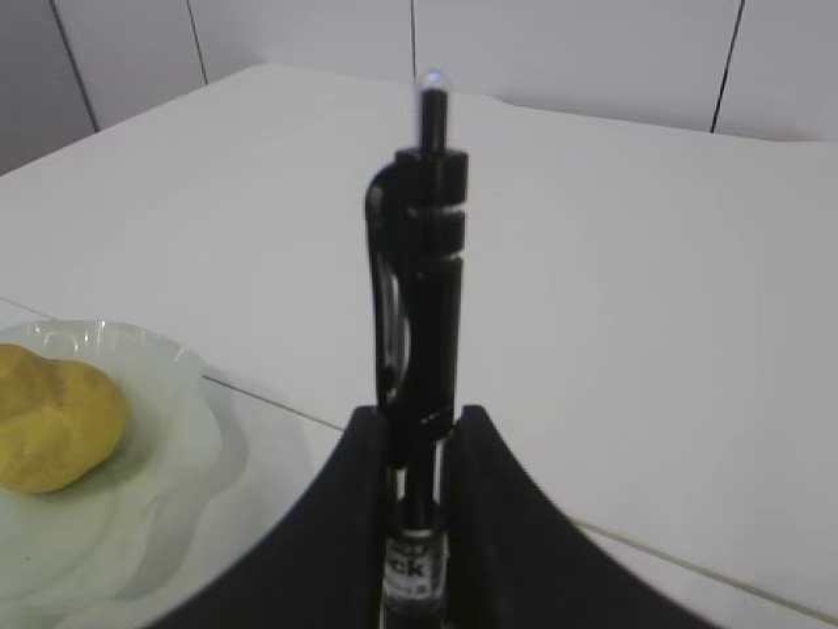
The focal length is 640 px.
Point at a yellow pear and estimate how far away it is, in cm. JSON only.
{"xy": [62, 409], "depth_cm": 34.0}
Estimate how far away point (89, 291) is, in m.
0.530
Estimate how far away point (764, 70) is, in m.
0.677
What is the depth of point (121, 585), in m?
0.315
